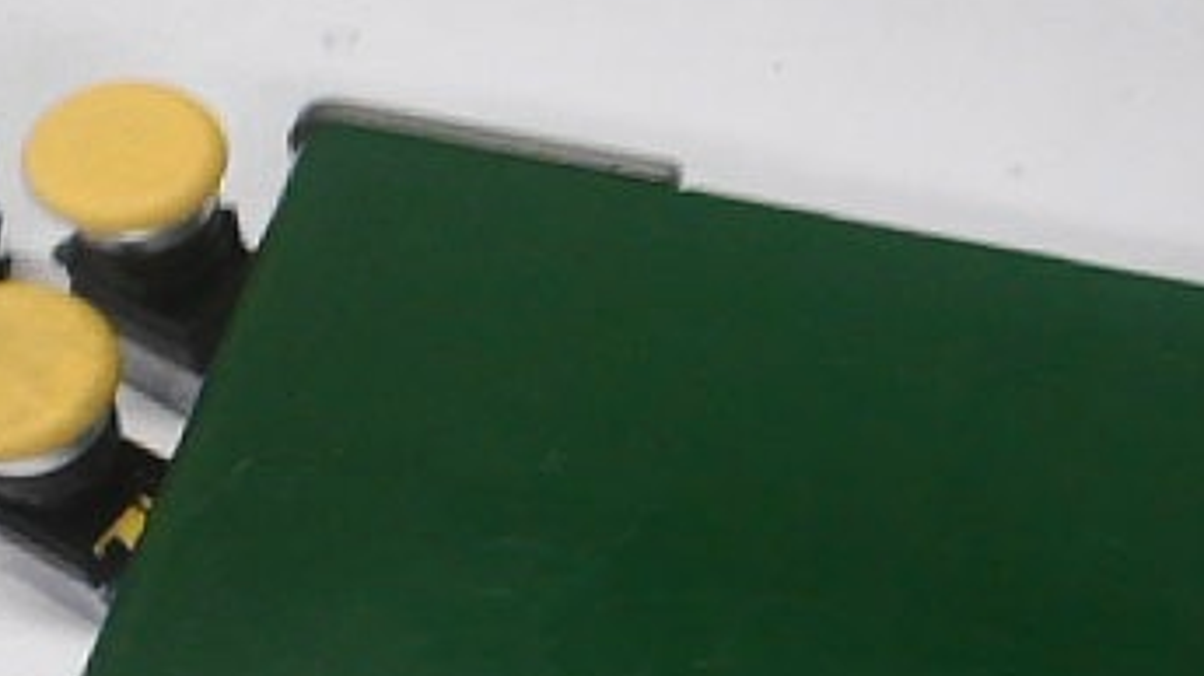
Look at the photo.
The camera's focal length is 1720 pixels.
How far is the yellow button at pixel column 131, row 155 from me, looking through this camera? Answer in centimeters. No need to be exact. 34
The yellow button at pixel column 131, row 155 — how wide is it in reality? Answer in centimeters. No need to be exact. 4
